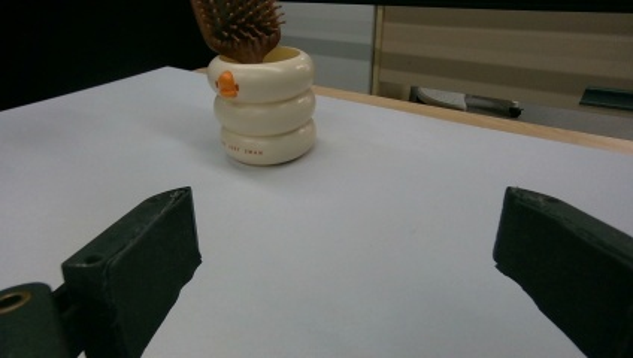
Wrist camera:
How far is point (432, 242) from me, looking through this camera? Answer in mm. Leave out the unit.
235

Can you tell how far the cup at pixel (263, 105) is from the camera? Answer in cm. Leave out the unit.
29.4

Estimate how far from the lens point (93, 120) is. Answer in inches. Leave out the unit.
17.3

